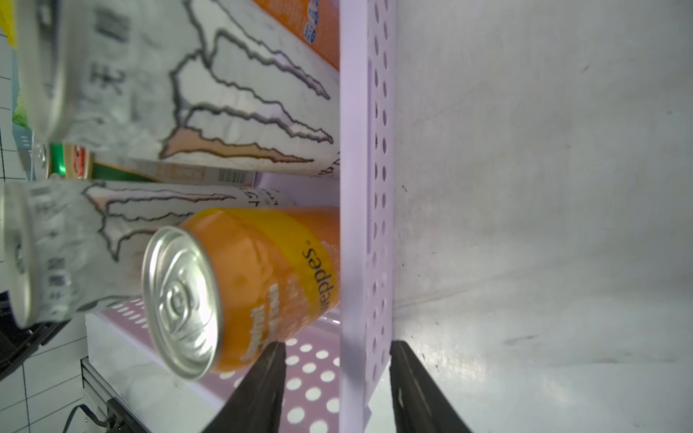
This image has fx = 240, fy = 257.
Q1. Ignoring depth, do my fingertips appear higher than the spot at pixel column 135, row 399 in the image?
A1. Yes.

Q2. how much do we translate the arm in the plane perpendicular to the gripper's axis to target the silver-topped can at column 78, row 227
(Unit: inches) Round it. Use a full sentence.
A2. Lining the jaws up with the silver-topped can at column 78, row 227 requires a translation of 4 inches to the left and 2 inches up.

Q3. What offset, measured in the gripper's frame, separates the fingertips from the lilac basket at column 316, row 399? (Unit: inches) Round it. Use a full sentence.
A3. Relative to the jaws and in their own frame, the lilac basket at column 316, row 399 is 0 inches to the left, 2 inches down and 1 inch forward.

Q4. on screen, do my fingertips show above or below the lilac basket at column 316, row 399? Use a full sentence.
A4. In the camera image, the fingertips are above the lilac basket at column 316, row 399.

